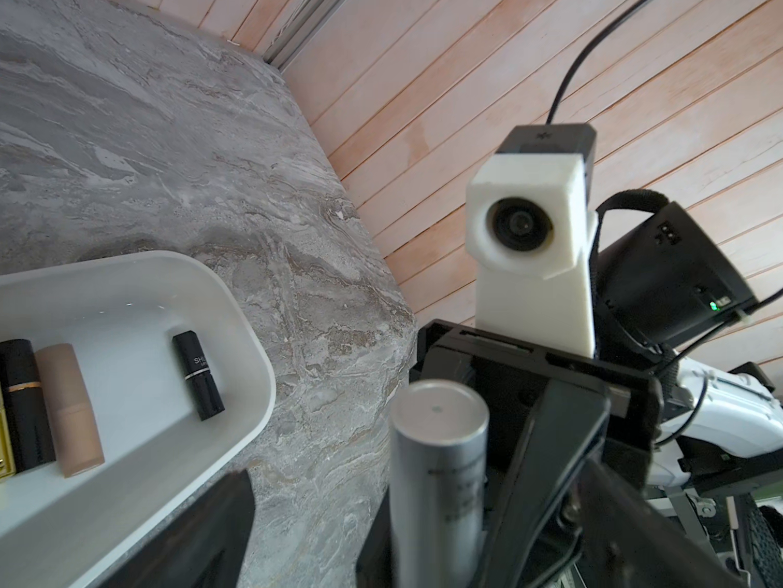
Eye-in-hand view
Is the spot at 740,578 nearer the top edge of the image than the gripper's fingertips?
Nope.
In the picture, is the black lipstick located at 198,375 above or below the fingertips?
Above.
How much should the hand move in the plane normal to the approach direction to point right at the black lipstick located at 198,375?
19.2 cm left, 11.9 cm down.
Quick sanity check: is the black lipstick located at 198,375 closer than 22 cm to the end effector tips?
Nope.
